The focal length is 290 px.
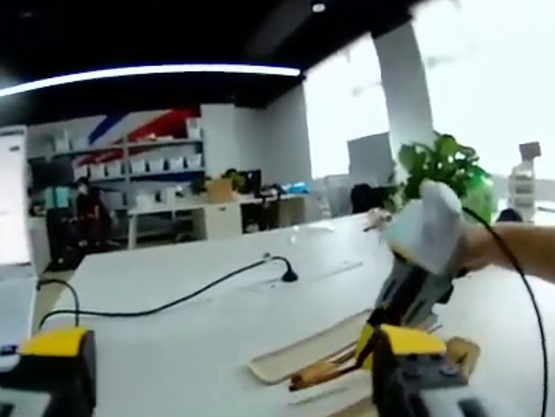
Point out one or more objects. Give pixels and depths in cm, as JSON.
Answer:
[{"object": "plant", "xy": [447, 169], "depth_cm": 88.3}, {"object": "case", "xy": [298, 353], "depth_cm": 35.5}]

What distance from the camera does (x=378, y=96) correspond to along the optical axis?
3080 millimetres

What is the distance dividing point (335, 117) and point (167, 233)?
10.596 ft

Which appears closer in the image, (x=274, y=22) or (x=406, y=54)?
(x=406, y=54)

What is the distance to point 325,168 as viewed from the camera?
4186 millimetres

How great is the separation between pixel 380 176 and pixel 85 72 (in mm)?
3700

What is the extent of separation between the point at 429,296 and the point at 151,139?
5140 mm

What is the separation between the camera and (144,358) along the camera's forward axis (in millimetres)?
329

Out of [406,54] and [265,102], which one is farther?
[265,102]

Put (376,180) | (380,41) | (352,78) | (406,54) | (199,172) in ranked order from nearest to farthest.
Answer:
(376,180) < (406,54) < (380,41) < (352,78) < (199,172)

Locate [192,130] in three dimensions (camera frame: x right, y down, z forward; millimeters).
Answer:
(-1526, -1421, 4934)

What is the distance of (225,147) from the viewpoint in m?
5.194

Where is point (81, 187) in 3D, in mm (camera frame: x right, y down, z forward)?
(-3116, -343, 3809)

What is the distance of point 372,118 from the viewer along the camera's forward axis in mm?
3255

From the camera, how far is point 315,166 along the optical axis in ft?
14.416

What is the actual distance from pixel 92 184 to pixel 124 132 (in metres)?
1.107

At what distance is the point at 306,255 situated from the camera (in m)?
0.835

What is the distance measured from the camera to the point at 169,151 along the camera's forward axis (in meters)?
4.785
